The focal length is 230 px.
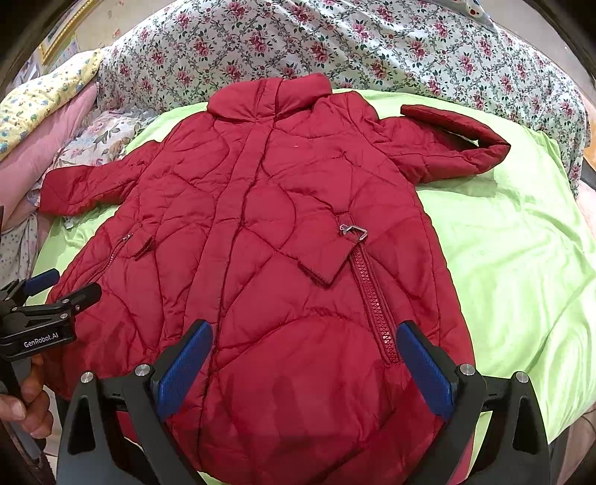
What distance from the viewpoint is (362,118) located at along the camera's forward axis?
31.5 cm

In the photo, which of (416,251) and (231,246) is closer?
(416,251)

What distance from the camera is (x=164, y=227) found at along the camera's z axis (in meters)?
0.259

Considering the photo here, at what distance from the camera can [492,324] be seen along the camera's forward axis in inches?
6.39

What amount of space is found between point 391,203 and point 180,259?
0.241 metres

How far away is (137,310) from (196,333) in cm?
17.1

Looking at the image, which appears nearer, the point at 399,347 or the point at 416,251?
the point at 399,347

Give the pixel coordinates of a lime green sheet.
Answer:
(514,254)

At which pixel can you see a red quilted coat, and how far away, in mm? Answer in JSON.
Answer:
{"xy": [261, 209], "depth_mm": 262}

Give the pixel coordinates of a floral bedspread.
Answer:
[373, 45]

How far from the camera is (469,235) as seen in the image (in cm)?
22.5

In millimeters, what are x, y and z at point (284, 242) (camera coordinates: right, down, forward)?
(-18, -14, 237)

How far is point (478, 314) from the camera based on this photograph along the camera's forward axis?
0.172 meters

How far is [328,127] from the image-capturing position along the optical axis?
0.329m

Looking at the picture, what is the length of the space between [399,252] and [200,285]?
7.52 inches

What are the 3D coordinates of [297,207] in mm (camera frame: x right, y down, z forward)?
(-5, -55, 261)

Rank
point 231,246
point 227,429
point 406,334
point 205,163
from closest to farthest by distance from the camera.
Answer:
point 406,334 < point 227,429 < point 231,246 < point 205,163

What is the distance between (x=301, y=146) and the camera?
0.324 meters

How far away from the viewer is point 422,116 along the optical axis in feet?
0.967

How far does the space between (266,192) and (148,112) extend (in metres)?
0.616
